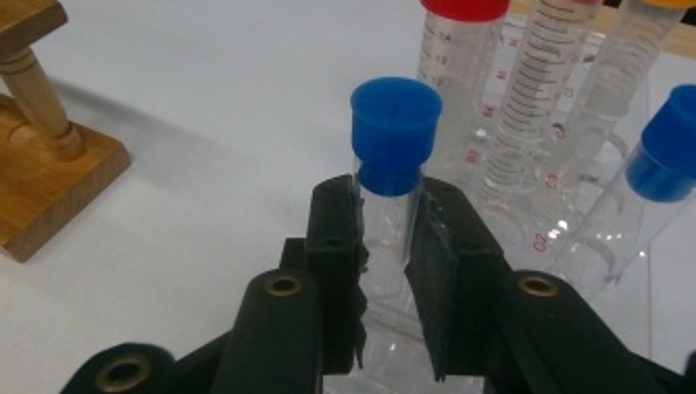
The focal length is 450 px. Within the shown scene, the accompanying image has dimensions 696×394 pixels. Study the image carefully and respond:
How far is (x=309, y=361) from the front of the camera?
0.180ft

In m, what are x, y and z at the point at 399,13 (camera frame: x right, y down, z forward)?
(0.038, -0.137, 0.337)

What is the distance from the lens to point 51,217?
0.192m

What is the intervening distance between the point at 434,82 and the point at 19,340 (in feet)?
0.572

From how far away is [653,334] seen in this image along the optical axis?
0.179 m

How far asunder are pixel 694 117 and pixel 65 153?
226 millimetres

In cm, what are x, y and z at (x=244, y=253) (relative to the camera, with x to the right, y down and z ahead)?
(-4.5, 2.4, 19.6)

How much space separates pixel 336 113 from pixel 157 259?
12.5 centimetres

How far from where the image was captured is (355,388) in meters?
0.129

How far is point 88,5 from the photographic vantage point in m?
0.330

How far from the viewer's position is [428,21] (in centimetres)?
10.9

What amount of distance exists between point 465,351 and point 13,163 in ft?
0.719

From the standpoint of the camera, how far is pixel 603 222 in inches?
4.22

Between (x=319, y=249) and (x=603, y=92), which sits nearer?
(x=319, y=249)

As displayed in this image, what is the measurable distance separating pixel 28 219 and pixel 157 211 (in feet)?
0.165

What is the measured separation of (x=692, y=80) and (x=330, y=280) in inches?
12.93

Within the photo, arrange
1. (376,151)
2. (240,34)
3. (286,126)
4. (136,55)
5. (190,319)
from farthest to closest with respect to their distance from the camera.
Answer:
(240,34)
(136,55)
(286,126)
(190,319)
(376,151)

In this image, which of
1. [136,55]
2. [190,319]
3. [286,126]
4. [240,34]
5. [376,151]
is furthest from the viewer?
[240,34]

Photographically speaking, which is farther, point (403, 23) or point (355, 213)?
point (403, 23)

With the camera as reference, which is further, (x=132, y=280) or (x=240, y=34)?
(x=240, y=34)

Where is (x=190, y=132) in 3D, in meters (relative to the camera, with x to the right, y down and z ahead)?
(-0.086, -0.035, 0.244)

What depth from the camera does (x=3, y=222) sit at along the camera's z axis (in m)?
0.183

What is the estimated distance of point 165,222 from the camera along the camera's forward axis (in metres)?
0.205
